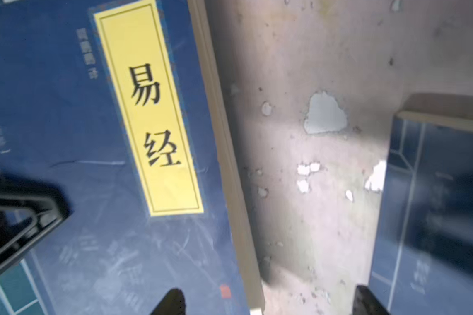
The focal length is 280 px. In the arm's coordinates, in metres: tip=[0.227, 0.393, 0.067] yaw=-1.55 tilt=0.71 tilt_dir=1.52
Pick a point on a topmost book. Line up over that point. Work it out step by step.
Topmost book: pixel (87, 87)
Where the gripper would land: (337, 216)
Offset right in the picture ≈ -0.106 m
Offset up in the picture ≈ 0.051 m
Picture right, in the arm's axes = (cos(yaw), sin(yaw)) = (cos(-1.55), sin(-1.55)) = (0.021, -1.000)
Picture up, in the arm's axes = (-sin(yaw), cos(yaw)) = (1.000, 0.021)
Move = offset right * picture right + offset up * picture up = -0.106 * (0.021, -1.000) + 0.051 * (1.000, 0.021) = (0.049, 0.107) m
Goal = tip + move = (0.227, 0.393) + (0.049, 0.107) = (0.276, 0.500) m
Distance to move = sqrt(0.049^2 + 0.107^2) = 0.118 m
Already lined up (within 0.02 m)? 0.118 >= 0.02, so no
